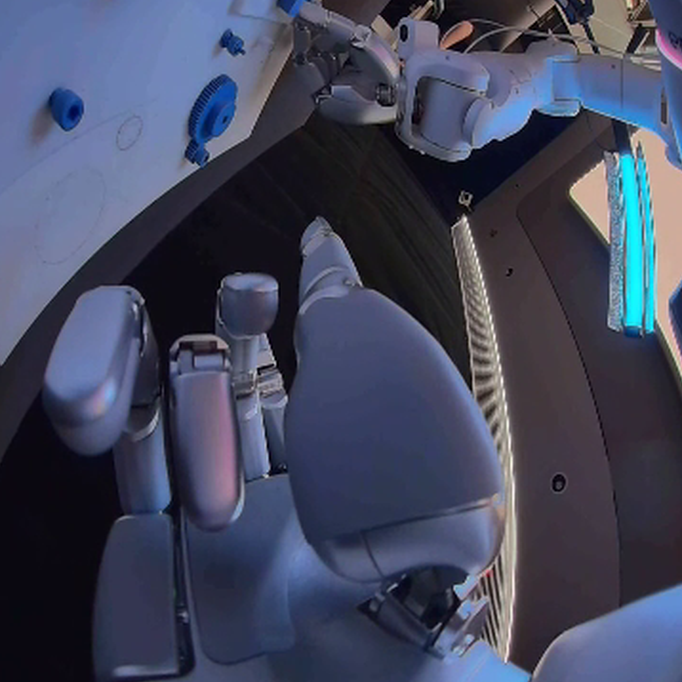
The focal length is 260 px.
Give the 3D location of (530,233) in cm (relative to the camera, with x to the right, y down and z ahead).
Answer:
(174.7, -74.4, 192.1)

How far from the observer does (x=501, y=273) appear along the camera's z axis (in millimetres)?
2008

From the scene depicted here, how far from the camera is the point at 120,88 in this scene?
8.3 cm

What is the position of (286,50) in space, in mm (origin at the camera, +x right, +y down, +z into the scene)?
(-61, -299, 240)

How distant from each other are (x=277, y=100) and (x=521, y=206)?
271.5 cm

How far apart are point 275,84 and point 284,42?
0.298 ft

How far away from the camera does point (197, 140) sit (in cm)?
19.2

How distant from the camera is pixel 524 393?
4.796 feet

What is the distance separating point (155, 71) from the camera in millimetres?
100

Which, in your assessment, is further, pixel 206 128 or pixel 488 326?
pixel 488 326

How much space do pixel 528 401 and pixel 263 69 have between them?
73.18 inches

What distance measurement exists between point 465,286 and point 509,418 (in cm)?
112.0

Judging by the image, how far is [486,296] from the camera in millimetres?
2035

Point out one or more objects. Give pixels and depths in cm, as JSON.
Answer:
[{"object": "gear", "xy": [210, 111], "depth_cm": 17.9}]

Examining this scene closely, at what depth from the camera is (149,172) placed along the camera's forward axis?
169 millimetres

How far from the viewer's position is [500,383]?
63.89 inches
